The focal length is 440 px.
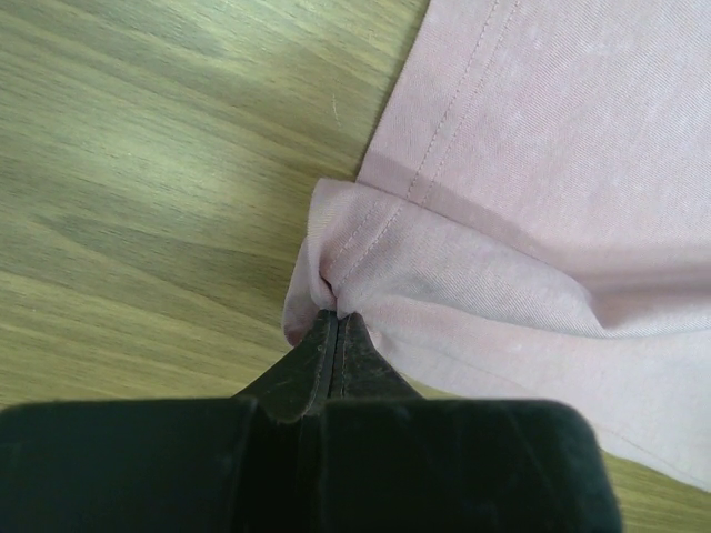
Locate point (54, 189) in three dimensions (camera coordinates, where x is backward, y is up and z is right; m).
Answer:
(-0.139, 0.027, -0.098)

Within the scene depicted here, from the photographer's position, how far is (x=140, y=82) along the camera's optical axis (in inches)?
5.11

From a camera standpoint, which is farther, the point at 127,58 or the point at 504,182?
the point at 504,182

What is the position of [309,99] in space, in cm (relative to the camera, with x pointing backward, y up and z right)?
(-13.8, 5.5, -1.6)

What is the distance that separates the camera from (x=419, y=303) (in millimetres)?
172

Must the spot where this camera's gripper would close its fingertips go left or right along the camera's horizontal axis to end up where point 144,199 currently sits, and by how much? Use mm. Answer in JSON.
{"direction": "left", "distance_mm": 65}

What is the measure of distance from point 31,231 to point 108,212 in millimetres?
26

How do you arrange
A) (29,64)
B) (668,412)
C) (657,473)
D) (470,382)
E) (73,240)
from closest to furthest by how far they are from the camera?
(29,64) → (73,240) → (470,382) → (668,412) → (657,473)

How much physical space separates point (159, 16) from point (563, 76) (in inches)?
5.14

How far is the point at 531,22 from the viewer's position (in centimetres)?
13.9

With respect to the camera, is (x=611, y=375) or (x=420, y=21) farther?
(x=611, y=375)

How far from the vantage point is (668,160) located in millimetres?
167

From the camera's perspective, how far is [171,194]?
145mm

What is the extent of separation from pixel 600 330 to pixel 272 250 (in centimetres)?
13.8

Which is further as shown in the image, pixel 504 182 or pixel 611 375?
pixel 611 375

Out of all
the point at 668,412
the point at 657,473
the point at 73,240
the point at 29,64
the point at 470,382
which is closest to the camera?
the point at 29,64

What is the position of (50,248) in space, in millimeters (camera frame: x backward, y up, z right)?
(-146, 8, -105)

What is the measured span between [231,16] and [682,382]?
25.5 centimetres

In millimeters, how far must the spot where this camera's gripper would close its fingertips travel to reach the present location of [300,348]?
43

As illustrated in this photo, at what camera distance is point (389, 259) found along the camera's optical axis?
0.507ft

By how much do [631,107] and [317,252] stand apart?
0.13 m

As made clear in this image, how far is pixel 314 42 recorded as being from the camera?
0.13m

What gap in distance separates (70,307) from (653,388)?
263 mm

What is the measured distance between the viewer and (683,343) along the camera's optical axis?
0.665ft

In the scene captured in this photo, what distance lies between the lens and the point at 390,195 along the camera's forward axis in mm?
154

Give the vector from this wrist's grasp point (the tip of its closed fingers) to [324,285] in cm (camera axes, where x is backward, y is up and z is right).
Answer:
(-0.2, 1.2, -0.6)

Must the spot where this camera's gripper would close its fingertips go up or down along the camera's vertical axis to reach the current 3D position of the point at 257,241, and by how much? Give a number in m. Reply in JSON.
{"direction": "up", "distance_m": 0.027}
